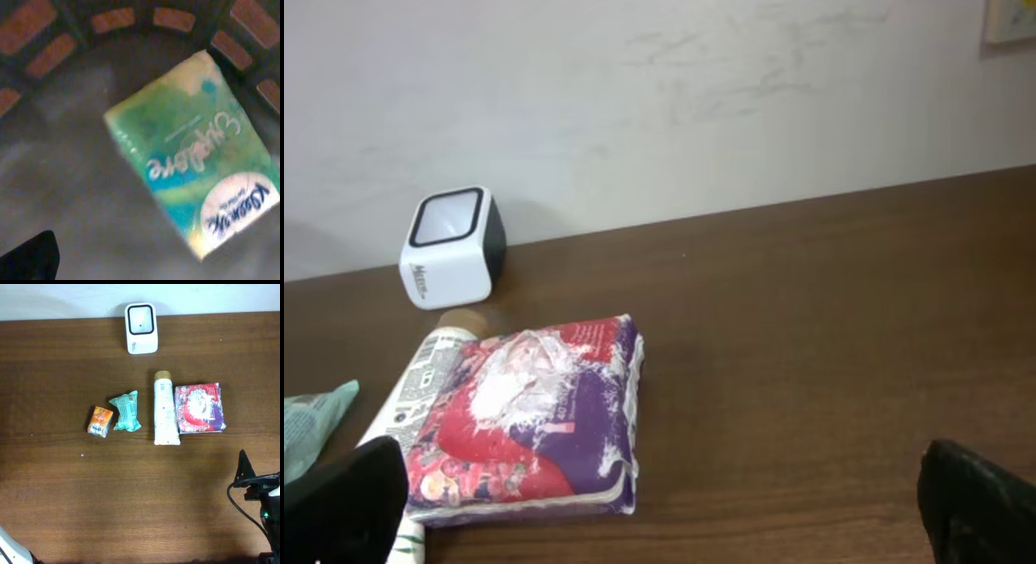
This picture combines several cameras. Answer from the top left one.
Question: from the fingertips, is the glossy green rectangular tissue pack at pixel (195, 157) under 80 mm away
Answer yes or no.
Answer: yes

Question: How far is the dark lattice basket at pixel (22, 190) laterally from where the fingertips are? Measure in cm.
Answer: left: 7.3 cm

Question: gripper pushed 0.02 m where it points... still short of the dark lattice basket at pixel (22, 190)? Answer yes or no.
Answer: yes

